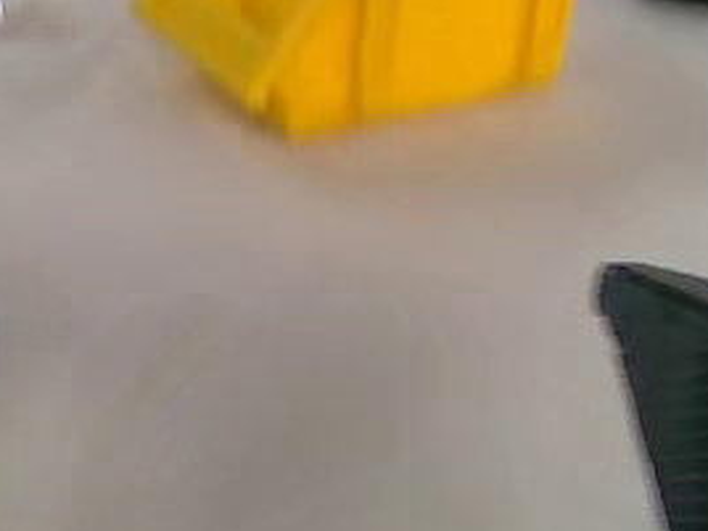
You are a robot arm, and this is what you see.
What's the distance from my viewpoint to the surface at (x=645, y=14)? In inches, please.

24.0 inches

Is the surface at (x=22, y=3) more distant from the camera than 30 inches?

no

Which is at less depth: the surface at (x=167, y=363) or the surface at (x=706, y=373)?

the surface at (x=706, y=373)

